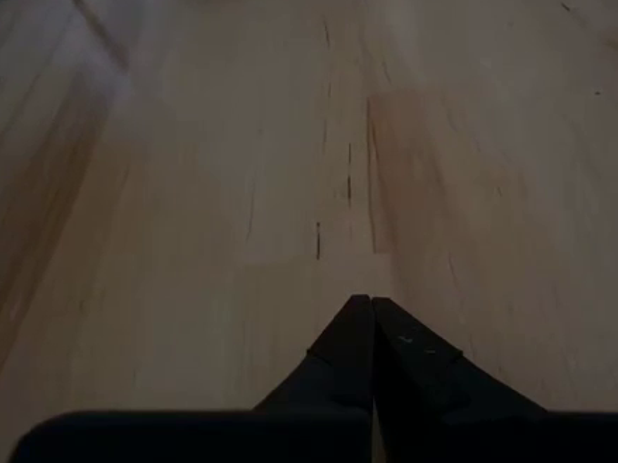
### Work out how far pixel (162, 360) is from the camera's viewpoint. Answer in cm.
12.5 cm

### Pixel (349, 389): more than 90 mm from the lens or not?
No

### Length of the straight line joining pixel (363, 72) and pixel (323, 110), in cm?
2.6 cm

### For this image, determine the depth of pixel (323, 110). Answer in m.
0.175 m

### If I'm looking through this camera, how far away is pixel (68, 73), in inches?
9.1 in

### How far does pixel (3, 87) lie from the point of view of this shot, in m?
0.236 m

